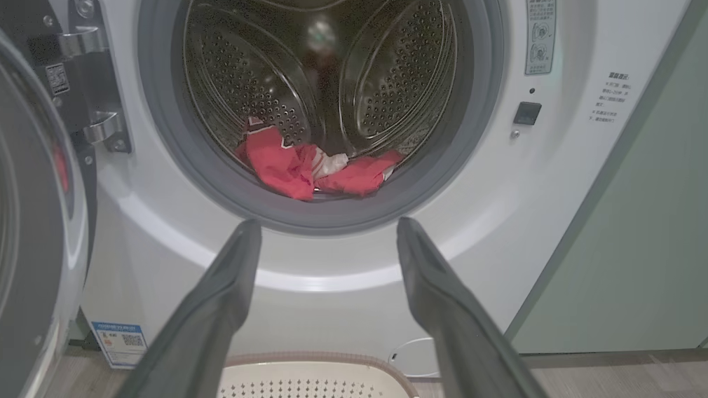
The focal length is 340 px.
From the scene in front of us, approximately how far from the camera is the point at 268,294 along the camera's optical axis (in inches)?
17.69

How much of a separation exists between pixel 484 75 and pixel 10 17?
0.374 m

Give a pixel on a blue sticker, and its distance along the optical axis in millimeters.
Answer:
(119, 340), 489 millimeters

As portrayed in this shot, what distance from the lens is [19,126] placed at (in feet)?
0.553

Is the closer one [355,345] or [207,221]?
[207,221]

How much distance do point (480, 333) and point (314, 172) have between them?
42.3cm

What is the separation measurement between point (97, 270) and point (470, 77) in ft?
1.592

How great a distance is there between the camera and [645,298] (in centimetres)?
54.7

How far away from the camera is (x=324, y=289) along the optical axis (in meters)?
0.455

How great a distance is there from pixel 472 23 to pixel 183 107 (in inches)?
11.25

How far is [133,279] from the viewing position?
16.51 inches

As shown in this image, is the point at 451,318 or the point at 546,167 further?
the point at 546,167

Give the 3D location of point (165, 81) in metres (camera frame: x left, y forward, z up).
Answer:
(0.176, 0.316, 0.110)

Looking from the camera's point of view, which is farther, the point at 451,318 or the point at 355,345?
the point at 355,345

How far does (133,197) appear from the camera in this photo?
0.376 meters

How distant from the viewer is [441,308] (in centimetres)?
7.5

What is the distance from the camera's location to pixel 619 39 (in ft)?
1.019

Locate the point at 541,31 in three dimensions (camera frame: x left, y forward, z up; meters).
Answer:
(-0.171, 0.321, 0.153)
